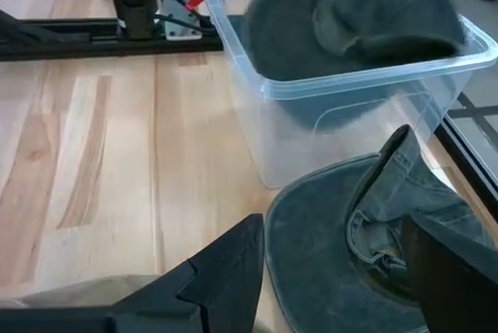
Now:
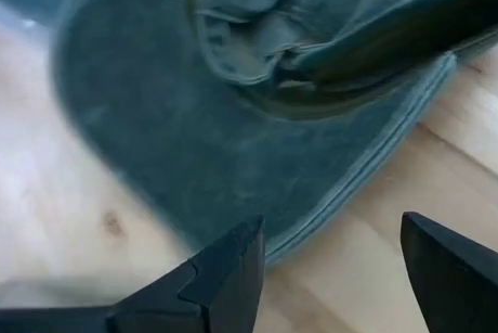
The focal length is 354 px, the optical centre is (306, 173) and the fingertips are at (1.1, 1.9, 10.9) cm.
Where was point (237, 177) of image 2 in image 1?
[332, 300]
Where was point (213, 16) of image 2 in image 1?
[360, 214]
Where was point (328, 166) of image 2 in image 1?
[385, 327]
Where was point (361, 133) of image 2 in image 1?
[408, 321]
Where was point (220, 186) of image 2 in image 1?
[320, 299]
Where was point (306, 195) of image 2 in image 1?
out of view
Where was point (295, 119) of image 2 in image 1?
[373, 290]
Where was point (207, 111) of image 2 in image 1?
[332, 256]
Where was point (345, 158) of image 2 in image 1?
[396, 329]
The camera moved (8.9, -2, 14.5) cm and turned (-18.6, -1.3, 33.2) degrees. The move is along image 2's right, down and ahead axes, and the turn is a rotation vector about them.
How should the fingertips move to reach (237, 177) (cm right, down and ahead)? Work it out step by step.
Same point in image 1: (332, 300)
Lens distortion: small
Without the rotation = (332, 300) rotated by (18.6, 1.3, -33.2) degrees = (369, 151)
Parallax in x = 369 - 237 = 132 px
Pixels from centre = 369 - 306 = 63 px
Depth = (focal length * move right - pixels from centre * move ahead) / parallax = (354 * 8.9 - 63 * 14.5) / 132 = (3150.6 - 913.5) / 132 = 2237.1 / 132 = 16.9 cm
Right of the camera = (x - centre x) * depth / focal length = (237 - 306) * 16.9 / 354 = -3.3 cm
Down from the camera = (y - centre y) * depth / focal length = (177 - 173) * 16.9 / 354 = 0.2 cm
Offset = (right, down, depth) - fingertips = (-3.3, 0.2, 16.9) - (1.1, 1.9, 10.9) = (-4.4, -1.7, 6.0) cm
Between the fingers? no
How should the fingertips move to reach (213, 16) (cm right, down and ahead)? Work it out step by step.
Same point in image 1: (360, 214)
Lens distortion: small
Without the rotation = (360, 214) rotated by (18.6, 1.3, -33.2) degrees = (350, 64)
Parallax in x = 350 - 213 = 137 px
Pixels from centre = 350 - 306 = 44 px
Depth = (focal length * move right - pixels from centre * move ahead) / parallax = (354 * 8.9 - 44 * 14.5) / 137 = (3150.6 - 638) / 137 = 2512.6 / 137 = 18.3 cm
Right of the camera = (x - centre x) * depth / focal length = (213 - 306) * 18.3 / 354 = -4.8 cm
Down from the camera = (y - centre y) * depth / focal length = (16 - 173) * 18.3 / 354 = -8.1 cm
Offset = (right, down, depth) - fingertips = (-4.8, -8.1, 18.3) - (1.1, 1.9, 10.9) = (-5.9, -10.0, 7.4) cm
Between the fingers? no
